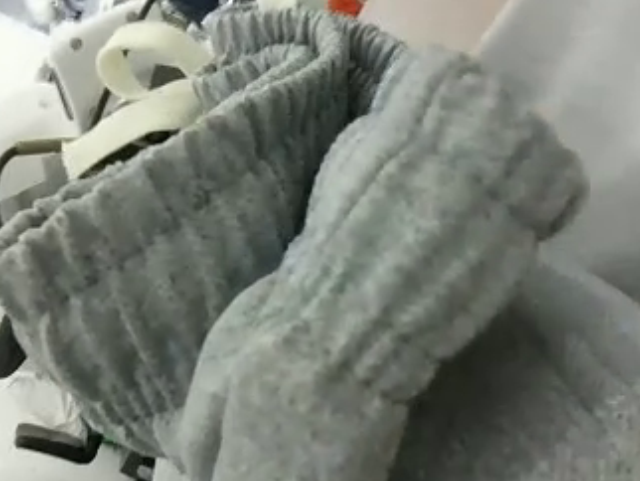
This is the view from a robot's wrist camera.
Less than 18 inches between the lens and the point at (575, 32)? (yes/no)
Yes
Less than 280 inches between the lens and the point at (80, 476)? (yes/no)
Yes
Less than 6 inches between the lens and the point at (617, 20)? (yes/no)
No
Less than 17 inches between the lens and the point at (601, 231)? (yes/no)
Yes
